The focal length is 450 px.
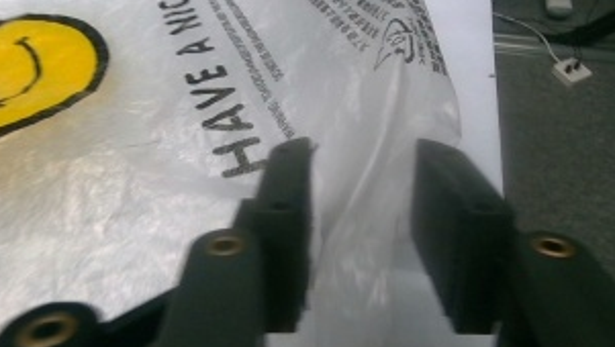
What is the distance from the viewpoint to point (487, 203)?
0.07 meters

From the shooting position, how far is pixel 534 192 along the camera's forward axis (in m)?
0.90

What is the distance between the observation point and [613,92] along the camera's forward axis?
3.403 ft

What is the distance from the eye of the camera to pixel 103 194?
0.14 meters

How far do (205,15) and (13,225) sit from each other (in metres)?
0.11

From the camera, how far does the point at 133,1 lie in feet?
0.70

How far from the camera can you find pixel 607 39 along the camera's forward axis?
3.741 ft

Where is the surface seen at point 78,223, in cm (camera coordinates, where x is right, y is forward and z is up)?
(-6.7, 13.4, -1.5)

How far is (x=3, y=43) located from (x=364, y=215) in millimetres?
189

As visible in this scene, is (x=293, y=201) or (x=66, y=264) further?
(x=66, y=264)

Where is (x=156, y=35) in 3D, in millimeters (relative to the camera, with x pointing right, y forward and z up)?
(-65, 195, 60)

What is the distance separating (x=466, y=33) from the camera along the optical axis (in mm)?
184

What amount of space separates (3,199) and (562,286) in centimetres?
15.7

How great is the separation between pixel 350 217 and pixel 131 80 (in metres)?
0.12

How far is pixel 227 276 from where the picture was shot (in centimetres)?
6.3

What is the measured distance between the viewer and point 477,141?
0.495 ft

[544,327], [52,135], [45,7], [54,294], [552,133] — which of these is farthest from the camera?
[552,133]

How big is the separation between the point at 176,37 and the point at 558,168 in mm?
953

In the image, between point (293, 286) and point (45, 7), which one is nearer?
point (293, 286)

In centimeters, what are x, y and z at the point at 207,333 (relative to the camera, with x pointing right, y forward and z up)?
(-1.2, 5.4, -1.9)

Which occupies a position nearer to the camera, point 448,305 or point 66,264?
point 448,305

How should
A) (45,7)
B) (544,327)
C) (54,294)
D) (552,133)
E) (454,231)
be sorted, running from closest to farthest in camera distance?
(544,327), (454,231), (54,294), (45,7), (552,133)
